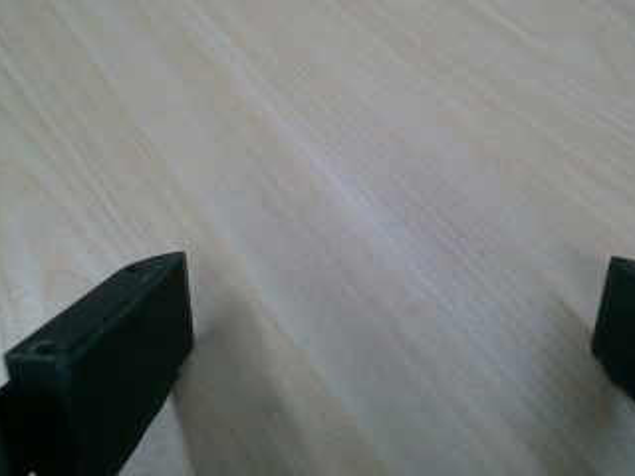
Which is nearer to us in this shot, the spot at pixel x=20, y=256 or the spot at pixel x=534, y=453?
the spot at pixel x=534, y=453

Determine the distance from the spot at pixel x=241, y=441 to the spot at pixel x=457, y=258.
6.4 centimeters

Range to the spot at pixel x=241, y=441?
9.0 centimeters

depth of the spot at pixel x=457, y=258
10.5 centimeters

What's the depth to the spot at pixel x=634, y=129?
12.0 centimeters

